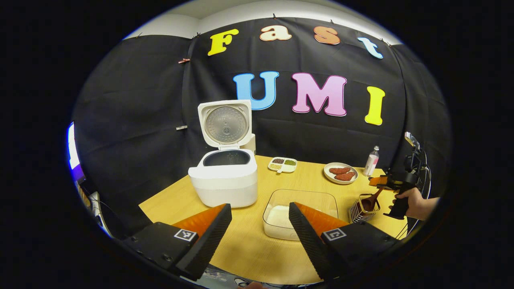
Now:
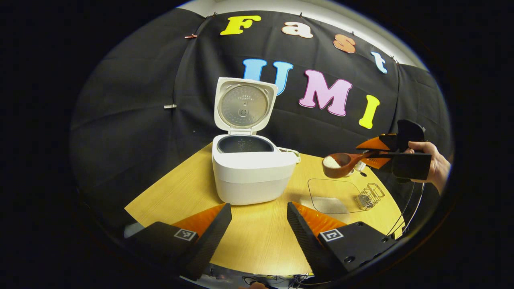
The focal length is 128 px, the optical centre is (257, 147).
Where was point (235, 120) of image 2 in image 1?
[221, 137]
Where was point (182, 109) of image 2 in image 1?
[193, 129]
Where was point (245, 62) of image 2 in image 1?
[234, 78]
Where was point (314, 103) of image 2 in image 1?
[308, 107]
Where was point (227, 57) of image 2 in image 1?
[220, 76]
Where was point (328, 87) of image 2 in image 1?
[320, 87]
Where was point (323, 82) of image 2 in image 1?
[313, 83]
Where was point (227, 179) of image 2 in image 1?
[198, 187]
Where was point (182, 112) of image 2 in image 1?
[193, 132]
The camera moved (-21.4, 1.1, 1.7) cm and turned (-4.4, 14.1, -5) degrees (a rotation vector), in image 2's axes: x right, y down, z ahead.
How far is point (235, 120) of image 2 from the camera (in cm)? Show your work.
Match in image 1: (221, 137)
Lens distortion: small
Without the rotation = (221, 137) rotated by (4.4, -14.1, 5) degrees = (185, 120)
Parallax in x = 185 − 235 = -50 px
Pixels from centre = 185 − 257 = -72 px
Depth = (focal length × move right − pixels from centre × move ahead) / parallax = (128 × (-21.4) − (-72) × 1.7) / (-50) = (-2739.2 − (-122.4)) / (-50) = -2616.8 / (-50) = 52.3 cm
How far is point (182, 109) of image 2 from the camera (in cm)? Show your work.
Match in image 1: (193, 129)
Lens distortion: too large to triangulate
Estimated depth ≈ 81.1 cm
